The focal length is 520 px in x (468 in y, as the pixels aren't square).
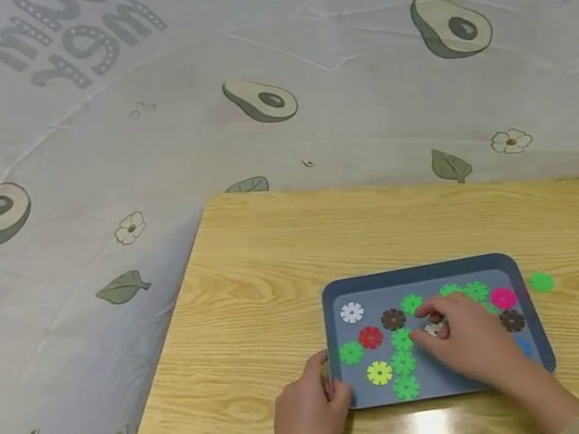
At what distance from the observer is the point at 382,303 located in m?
0.72

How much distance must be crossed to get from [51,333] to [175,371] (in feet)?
0.56

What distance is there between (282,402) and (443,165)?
1.418 feet

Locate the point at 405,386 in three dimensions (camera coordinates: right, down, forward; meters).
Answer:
(0.144, 0.231, 0.652)

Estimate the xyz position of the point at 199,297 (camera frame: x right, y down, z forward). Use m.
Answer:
(-0.133, 0.133, 0.811)

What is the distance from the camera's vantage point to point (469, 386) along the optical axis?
620 millimetres

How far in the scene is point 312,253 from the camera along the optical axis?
80.3cm

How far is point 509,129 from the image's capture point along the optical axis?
0.68 m

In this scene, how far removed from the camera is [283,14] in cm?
57.5

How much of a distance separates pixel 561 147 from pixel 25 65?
666 millimetres

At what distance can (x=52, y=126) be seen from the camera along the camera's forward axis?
612mm

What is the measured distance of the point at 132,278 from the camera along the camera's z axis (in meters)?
0.83

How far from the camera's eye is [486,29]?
550 mm

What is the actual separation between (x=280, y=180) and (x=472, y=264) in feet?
1.13

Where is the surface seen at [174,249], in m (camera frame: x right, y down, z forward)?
(-0.186, 0.057, 0.878)

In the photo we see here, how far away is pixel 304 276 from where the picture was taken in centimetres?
78.5

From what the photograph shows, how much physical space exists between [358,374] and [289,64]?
0.45m

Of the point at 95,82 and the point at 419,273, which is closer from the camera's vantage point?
the point at 95,82

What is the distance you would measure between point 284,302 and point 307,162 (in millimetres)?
241
